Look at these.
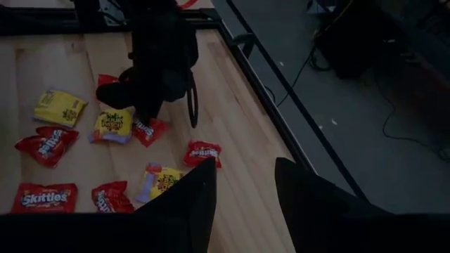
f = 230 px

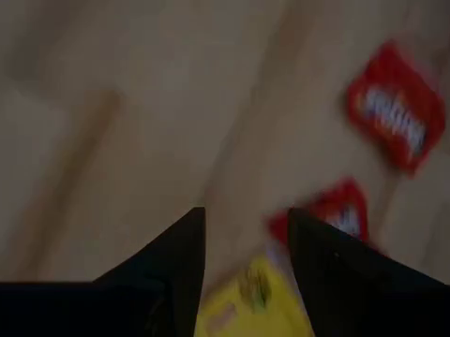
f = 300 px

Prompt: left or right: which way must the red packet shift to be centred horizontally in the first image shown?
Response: right

